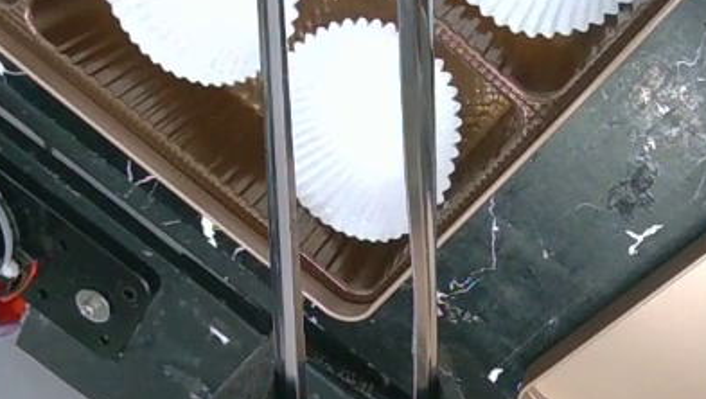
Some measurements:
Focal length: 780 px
Straight-line distance, pixel (176, 184) to pixel (148, 17), in inches? Roughly is fine.
Answer:
2
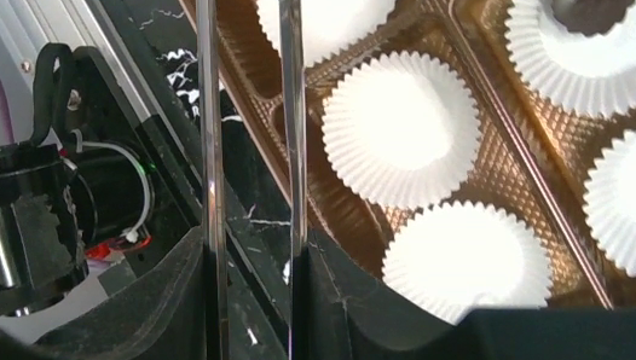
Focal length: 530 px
Straight-line distance, pixel (536, 0) to pixel (87, 111), in inches? Roughly is fine.
Answer:
11
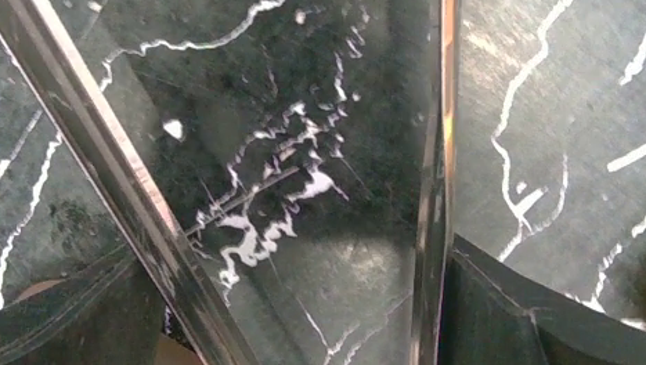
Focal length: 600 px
Straight-line distance, pixel (534, 54) to pixel (237, 357), in inches? Roughly is fine.
Answer:
4
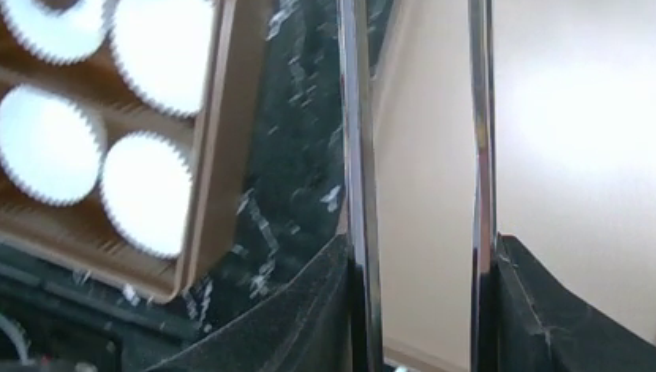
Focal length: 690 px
Straight-line distance, pixel (384, 117) to pixel (452, 168), in inches? Roughly is fine.
Answer:
2
